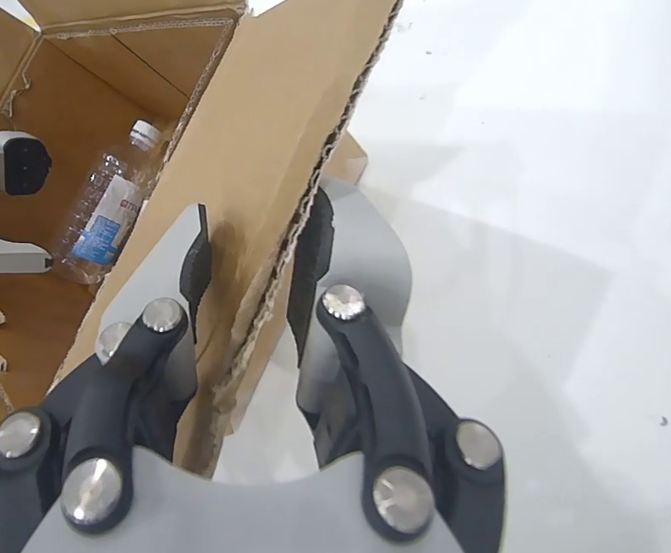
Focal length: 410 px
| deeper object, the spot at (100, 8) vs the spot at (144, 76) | The spot at (144, 76) |
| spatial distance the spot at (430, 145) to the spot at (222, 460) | 270 millimetres |
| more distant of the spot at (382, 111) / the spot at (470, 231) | The spot at (382, 111) |
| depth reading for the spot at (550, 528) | 224 millimetres |
